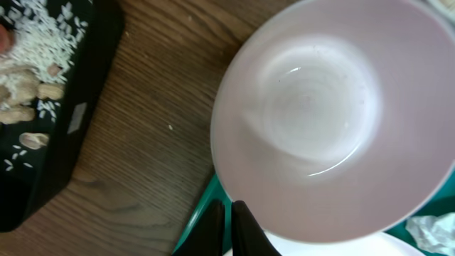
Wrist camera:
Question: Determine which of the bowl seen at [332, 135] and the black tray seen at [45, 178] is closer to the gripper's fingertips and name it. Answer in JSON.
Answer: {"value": "bowl"}

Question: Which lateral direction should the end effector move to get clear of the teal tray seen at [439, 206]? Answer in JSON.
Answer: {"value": "left"}

